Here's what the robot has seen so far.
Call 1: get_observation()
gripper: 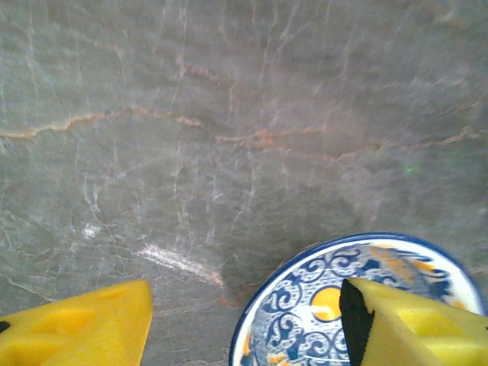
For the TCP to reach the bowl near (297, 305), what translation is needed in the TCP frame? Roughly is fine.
right by 32 mm, down by 72 mm, forward by 61 mm

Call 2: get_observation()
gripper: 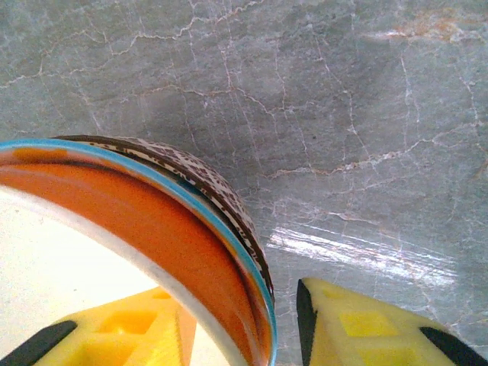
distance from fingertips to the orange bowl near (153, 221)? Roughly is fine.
44 mm

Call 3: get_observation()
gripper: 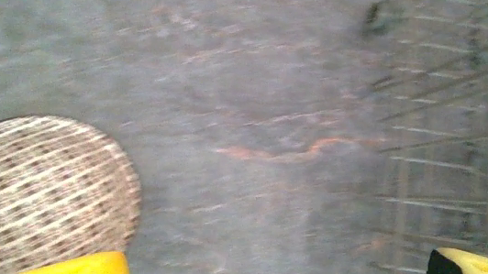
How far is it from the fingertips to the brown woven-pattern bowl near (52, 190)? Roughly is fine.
249 mm

